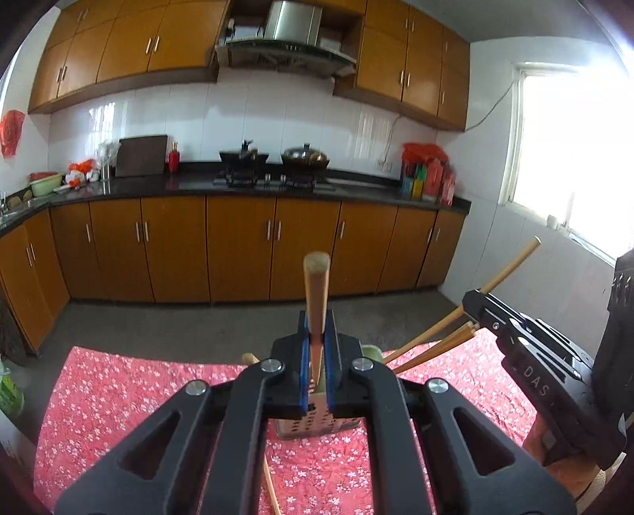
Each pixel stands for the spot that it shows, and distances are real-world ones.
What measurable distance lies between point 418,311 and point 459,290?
48.1cm

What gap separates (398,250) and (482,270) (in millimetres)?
747

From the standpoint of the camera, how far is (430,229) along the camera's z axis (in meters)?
1.665

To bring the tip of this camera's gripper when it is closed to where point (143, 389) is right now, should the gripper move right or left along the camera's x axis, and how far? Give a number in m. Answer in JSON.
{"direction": "left", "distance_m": 0.288}

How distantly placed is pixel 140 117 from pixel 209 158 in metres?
0.677

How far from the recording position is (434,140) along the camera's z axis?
6.452 feet

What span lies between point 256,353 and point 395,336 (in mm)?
860

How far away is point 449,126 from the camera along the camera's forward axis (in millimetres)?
1655

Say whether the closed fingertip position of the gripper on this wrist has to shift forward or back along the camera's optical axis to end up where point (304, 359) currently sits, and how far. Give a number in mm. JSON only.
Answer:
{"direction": "back", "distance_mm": 47}

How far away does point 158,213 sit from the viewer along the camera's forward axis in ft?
3.522

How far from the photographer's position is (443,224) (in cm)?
168.5

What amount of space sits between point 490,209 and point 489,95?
991 mm

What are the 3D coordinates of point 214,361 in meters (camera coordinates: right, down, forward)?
(-0.516, 0.520, 1.082)

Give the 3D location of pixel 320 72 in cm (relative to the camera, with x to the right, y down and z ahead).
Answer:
(3.2, -131.7, 135.2)

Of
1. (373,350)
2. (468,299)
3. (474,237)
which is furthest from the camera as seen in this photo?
(474,237)

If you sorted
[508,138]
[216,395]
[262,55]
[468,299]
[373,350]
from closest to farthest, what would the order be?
[216,395] < [468,299] < [373,350] < [262,55] < [508,138]

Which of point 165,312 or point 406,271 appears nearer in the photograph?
point 165,312

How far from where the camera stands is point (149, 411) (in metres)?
0.257

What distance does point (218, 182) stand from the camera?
4.097 ft

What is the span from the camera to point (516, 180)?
1.325m

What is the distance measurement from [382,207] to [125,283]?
169.0cm

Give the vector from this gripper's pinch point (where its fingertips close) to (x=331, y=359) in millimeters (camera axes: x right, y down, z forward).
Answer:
(6, 2, -48)

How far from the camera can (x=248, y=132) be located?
152.2cm

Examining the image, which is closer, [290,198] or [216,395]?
[216,395]

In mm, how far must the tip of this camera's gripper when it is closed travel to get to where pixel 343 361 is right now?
49

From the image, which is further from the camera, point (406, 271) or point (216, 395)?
point (406, 271)

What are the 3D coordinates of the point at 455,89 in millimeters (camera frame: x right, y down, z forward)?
(1155, -1412, 1412)
